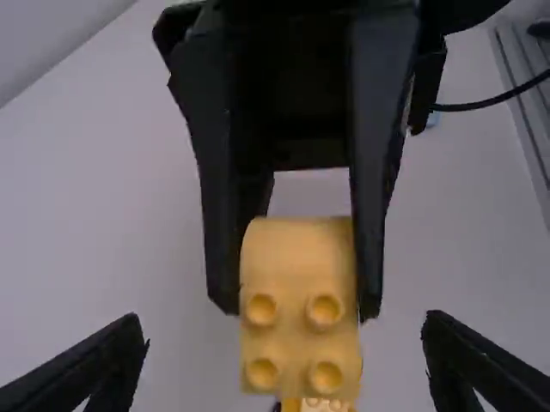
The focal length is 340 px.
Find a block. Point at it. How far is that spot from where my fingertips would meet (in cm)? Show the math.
Where the fingertips would meet: at (284, 330), depth ≈ 9.5 cm
Block: at (301, 300), depth ≈ 8.1 cm
Forward = object depth - fingertip depth = 8.1 - 9.5 = -1.4 cm
Right of the fingertips ≈ 0.4 cm
Down from the fingertips ≈ -1.2 cm
Distance = sqrt(forward^2 + right^2 + down^2) = sqrt((-1.4)^2 + 0.4^2 + (-1.2)^2) = 1.9 cm
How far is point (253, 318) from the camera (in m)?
0.080
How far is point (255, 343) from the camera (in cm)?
8.2
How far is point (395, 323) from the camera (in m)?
0.302
